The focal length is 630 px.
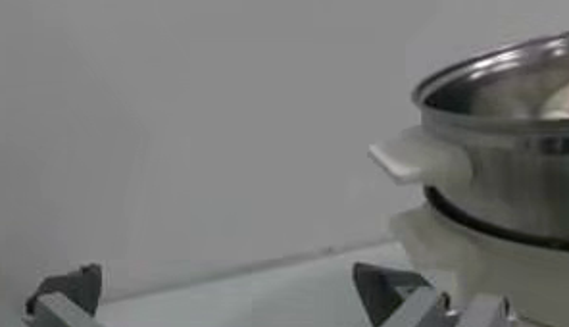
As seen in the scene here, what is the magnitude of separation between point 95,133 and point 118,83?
62 millimetres

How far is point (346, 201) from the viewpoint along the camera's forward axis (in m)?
0.766

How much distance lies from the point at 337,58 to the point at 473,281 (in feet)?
1.152

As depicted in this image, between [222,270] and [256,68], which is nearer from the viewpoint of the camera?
[256,68]

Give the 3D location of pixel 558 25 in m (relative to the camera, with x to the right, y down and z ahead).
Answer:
(0.304, -0.155, 0.747)

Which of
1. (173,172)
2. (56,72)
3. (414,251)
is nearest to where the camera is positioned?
(414,251)

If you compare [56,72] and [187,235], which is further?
[187,235]

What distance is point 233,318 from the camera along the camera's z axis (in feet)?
2.153

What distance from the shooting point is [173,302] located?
71.4 cm

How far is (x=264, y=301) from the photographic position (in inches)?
26.84

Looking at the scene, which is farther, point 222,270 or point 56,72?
point 222,270

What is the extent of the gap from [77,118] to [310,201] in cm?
28.5

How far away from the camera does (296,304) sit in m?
0.661

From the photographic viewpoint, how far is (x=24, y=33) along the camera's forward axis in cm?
64.0

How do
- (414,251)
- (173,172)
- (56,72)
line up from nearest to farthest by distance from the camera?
1. (414,251)
2. (56,72)
3. (173,172)

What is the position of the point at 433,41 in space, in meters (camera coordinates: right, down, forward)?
(0.164, -0.138, 0.731)

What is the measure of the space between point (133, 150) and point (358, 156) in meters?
0.260

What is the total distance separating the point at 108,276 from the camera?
736 mm

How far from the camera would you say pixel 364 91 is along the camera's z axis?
73.3cm

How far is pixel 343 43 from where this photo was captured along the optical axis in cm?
71.2

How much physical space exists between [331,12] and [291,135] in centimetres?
14.4

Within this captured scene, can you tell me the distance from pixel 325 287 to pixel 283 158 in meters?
0.151

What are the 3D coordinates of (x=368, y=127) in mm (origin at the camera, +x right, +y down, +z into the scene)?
(93, -42, 746)
